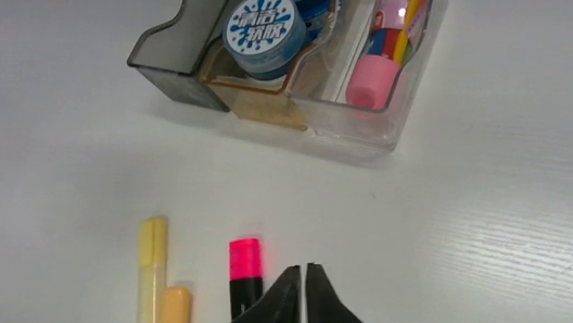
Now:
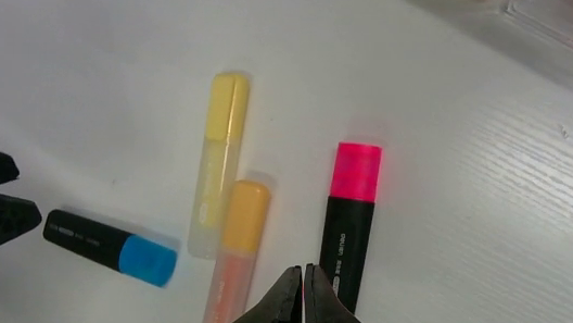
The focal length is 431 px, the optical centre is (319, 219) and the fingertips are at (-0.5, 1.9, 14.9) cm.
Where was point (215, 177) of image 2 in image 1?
[149, 293]
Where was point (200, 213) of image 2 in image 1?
[141, 321]
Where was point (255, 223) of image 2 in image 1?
[181, 316]
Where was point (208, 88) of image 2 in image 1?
[137, 232]
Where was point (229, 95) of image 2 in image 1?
[152, 231]
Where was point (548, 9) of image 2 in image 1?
[339, 126]
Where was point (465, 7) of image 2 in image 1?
[294, 138]
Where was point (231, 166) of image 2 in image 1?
[159, 282]
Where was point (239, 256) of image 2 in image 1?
out of view
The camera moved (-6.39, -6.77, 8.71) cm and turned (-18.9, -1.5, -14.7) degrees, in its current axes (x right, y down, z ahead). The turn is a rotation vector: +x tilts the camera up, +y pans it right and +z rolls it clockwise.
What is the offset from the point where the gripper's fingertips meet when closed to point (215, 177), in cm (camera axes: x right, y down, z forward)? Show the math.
In image 1: (149, 293)
Lens distortion: small
Corrected for the turn = (149, 293) rotated by (18.9, 1.5, 14.7) degrees = (165, 106)
Parallax in y = 106 − 177 = -71 px
Pixels from centre = 106 − 219 = -113 px
Depth = (focal length × move down − pixels from centre × move ahead) ÷ parallax = (431 × (-6.77) − (-113) × 8.71) ÷ (-71) = (-2917.87 − (-984.23)) ÷ (-71) = -1933.64 ÷ (-71) = 27.2 cm
Right of the camera = (x − centre x) × depth ÷ focal length = (215 − 319) × 27.2 ÷ 431 = -6.6 cm
Down from the camera = (y − centre y) × depth ÷ focal length = (177 − 219) × 27.2 ÷ 431 = -2.7 cm
Offset = (right, down, depth) − fingertips = (-6.6, -2.7, 27.2) − (-0.5, 1.9, 14.9) = (-6.1, -4.6, 12.3) cm
Between the fingers? no
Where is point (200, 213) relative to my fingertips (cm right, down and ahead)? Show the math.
In image 1: (141, 321)
Lens distortion: small
Corrected for the turn = (141, 321) rotated by (18.9, 1.5, 14.7) degrees = (153, 132)
Parallax in y = 132 − 213 = -81 px
Pixels from centre = 132 − 219 = -87 px
Depth = (focal length × move down − pixels from centre × move ahead) ÷ parallax = (431 × (-6.77) − (-87) × 8.71) ÷ (-81) = (-2917.87 − (-757.77)) ÷ (-81) = -2160.1 ÷ (-81) = 26.7 cm
Right of the camera = (x − centre x) × depth ÷ focal length = (200 − 319) × 26.7 ÷ 431 = -7.4 cm
Down from the camera = (y − centre y) × depth ÷ focal length = (213 − 219) × 26.7 ÷ 431 = -0.4 cm
Offset = (right, down, depth) − fingertips = (-7.4, -0.4, 26.7) − (-0.5, 1.9, 14.9) = (-6.9, -2.3, 11.8) cm
Between the fingers? no
